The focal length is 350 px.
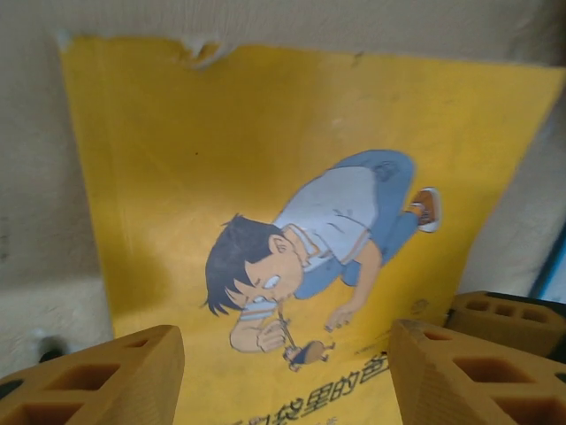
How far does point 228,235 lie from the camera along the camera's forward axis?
10.5 cm

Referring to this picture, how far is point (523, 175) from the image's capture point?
0.581ft

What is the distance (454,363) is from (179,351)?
0.219 ft

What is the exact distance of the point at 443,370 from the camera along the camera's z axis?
65mm

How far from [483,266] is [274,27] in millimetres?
177

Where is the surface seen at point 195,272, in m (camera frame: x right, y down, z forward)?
(-0.026, 0.018, 0.106)

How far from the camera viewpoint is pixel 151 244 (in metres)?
0.098

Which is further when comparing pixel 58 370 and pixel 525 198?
pixel 525 198

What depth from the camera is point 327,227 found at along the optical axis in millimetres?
117

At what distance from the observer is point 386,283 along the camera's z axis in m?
0.140

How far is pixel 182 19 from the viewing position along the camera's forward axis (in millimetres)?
85

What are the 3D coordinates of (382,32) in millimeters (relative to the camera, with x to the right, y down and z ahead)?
(33, -58, 110)

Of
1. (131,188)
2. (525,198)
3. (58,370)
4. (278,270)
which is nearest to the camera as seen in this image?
(58,370)

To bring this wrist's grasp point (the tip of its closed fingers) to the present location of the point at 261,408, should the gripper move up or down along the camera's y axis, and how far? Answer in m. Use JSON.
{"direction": "down", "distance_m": 0.046}

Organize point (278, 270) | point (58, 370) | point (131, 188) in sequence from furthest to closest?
point (278, 270)
point (131, 188)
point (58, 370)

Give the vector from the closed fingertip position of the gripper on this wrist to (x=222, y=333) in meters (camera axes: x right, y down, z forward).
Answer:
(-0.022, 0.007, 0.026)

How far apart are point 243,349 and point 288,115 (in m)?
0.083

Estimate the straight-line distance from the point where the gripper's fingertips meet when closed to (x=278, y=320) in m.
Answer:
0.033

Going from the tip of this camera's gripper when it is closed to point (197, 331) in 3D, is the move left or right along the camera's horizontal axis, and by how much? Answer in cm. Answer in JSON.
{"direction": "left", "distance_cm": 2.9}

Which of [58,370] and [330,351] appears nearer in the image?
[58,370]

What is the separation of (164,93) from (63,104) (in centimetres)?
2.4

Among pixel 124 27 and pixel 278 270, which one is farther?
pixel 278 270

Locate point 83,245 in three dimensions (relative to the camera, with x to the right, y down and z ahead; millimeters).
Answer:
(-56, 9, 98)

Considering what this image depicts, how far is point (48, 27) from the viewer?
0.075 m

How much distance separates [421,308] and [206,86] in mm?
130

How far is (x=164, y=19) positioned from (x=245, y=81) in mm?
24

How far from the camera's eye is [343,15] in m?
0.103
